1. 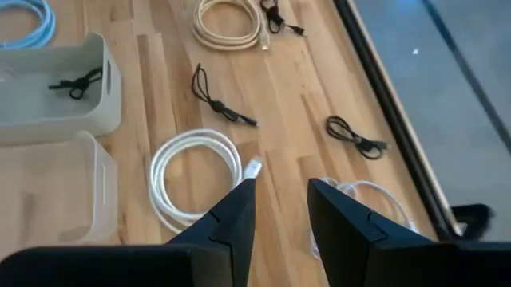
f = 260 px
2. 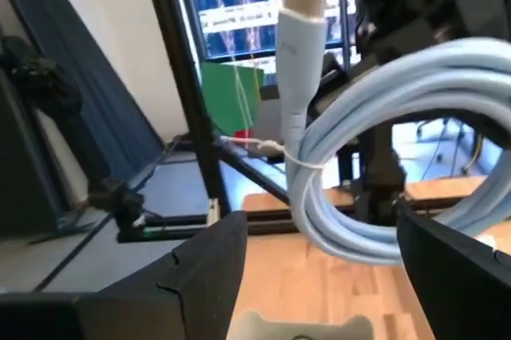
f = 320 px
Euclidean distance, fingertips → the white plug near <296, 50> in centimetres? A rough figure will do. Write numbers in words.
six centimetres

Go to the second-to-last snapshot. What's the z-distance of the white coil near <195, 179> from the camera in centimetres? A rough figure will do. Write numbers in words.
forty centimetres

